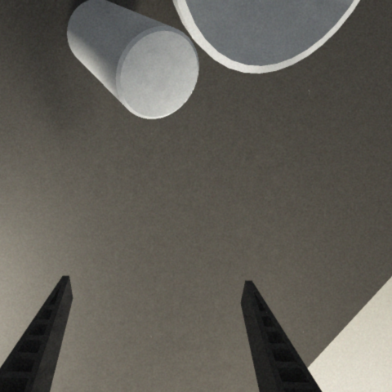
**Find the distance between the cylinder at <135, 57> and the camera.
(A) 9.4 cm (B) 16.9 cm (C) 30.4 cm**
(A) 9.4 cm

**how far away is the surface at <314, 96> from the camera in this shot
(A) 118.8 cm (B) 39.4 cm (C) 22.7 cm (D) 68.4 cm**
(C) 22.7 cm

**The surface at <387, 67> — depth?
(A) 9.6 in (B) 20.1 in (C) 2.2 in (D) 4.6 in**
(A) 9.6 in

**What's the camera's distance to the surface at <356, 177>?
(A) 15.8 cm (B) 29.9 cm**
(B) 29.9 cm

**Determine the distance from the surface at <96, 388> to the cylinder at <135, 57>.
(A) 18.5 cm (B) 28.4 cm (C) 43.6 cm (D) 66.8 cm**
(B) 28.4 cm

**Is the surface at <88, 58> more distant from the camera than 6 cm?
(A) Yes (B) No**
(A) Yes

